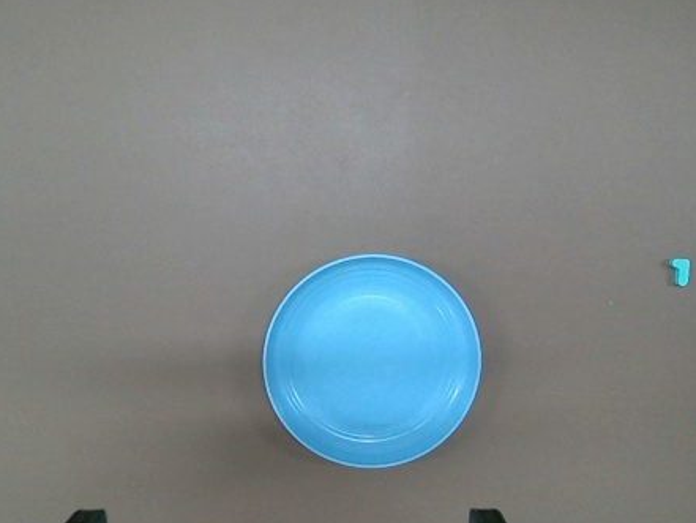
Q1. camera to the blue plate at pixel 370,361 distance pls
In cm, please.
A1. It's 56.8 cm away.

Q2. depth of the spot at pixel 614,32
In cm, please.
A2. Approximately 56.9 cm.

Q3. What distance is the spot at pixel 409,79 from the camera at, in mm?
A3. Looks like 564 mm.

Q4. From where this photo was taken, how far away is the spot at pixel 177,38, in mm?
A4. It's about 552 mm away.

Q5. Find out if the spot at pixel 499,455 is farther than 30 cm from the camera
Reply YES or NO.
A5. YES

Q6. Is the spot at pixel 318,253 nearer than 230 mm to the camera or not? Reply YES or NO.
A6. NO

